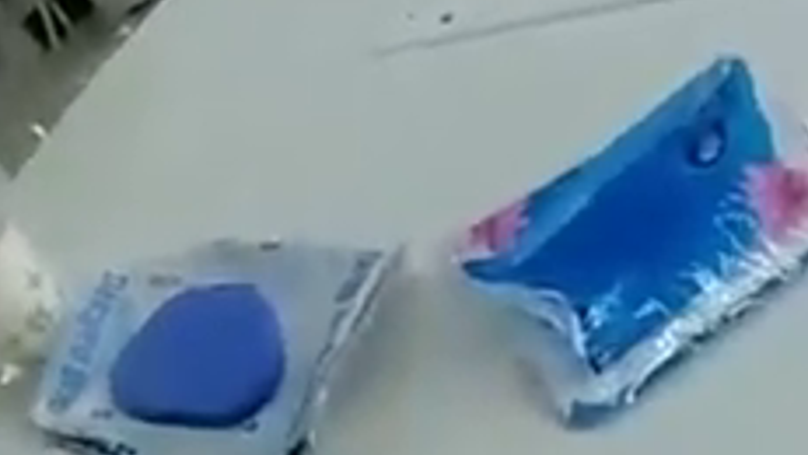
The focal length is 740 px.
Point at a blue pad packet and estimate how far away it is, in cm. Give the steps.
Pixel: (662, 236)
Edges: (602, 149), (724, 324)
Span in pixels = sqrt((724 - 602)**2 + (324 - 149)**2) = 213 px
Real span ~ 7.5 cm
Distance from the camera = focal length * real span / span in pixels = 740 * 7.5 / 213 = 26.1 cm
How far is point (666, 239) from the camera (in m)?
0.262
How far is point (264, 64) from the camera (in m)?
0.552
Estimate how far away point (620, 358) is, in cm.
24.8
